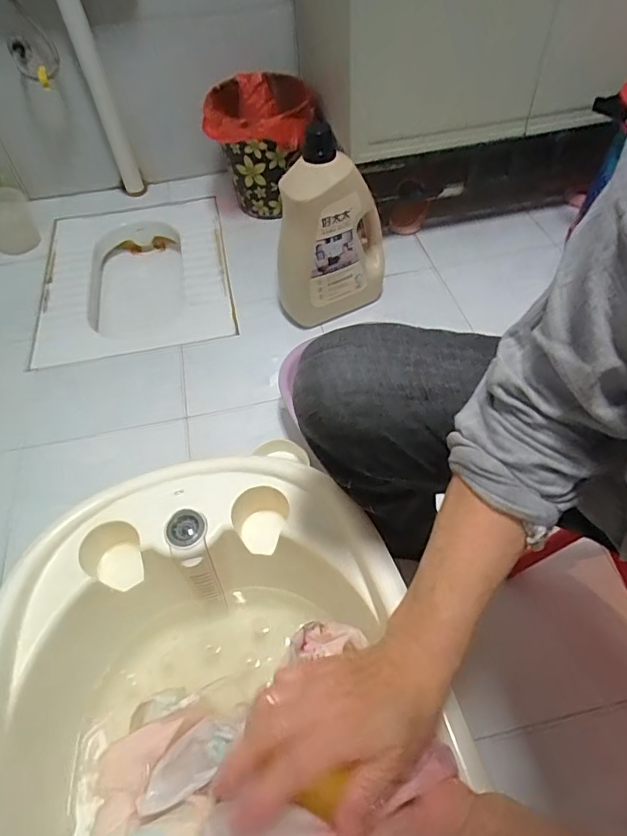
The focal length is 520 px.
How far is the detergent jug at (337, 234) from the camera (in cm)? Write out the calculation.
Endpoints: (316, 117), (314, 327)
True size ≈ 41.0 cm
Size in the image = √((316 − 314)² + (327 − 117)²) = 210 px
Distance = focal length × true size / size in the image = 520 × 41.0 / 210 = 101.5 cm
